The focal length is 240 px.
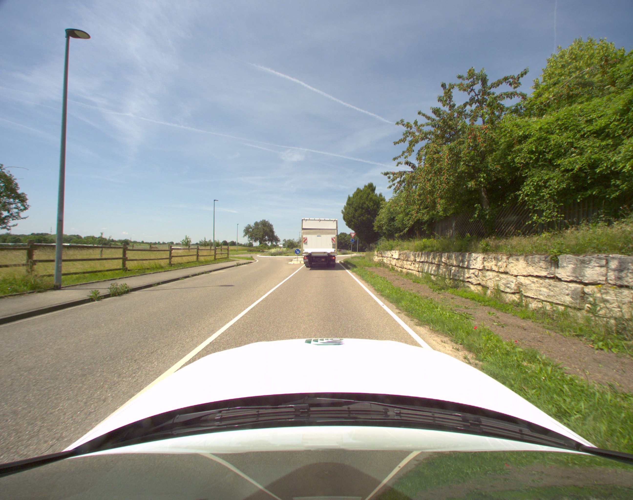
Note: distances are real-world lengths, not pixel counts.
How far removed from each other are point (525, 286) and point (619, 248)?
5.85 feet

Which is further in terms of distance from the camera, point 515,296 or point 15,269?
point 15,269

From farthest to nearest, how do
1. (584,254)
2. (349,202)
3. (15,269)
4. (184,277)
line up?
1. (349,202)
2. (184,277)
3. (15,269)
4. (584,254)

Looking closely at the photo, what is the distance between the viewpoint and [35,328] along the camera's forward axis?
14.5ft

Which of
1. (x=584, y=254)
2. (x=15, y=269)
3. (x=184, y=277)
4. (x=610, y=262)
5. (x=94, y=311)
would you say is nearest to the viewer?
(x=610, y=262)

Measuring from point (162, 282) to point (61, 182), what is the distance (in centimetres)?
464

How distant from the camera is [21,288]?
6703 millimetres

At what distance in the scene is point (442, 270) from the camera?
32.1 ft

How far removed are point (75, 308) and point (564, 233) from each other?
12.2m

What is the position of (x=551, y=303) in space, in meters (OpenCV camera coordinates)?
(4.97, 1.17, 5.10)

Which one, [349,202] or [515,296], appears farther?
[349,202]

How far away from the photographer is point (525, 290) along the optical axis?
5817 millimetres

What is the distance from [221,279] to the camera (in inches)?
449

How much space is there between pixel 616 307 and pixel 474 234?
7.70m

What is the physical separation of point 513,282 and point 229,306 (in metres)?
7.42

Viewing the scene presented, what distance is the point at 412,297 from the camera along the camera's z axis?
6.69 metres

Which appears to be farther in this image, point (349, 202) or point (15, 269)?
point (349, 202)

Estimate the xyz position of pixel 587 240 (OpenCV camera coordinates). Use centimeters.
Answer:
(550, -17, 489)

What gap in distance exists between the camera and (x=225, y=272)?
1538 centimetres

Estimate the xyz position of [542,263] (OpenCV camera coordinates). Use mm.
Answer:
(5037, 335, 5396)

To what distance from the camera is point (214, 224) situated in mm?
34160

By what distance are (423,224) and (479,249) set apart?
8.00 metres

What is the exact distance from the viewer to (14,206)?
19.3 metres
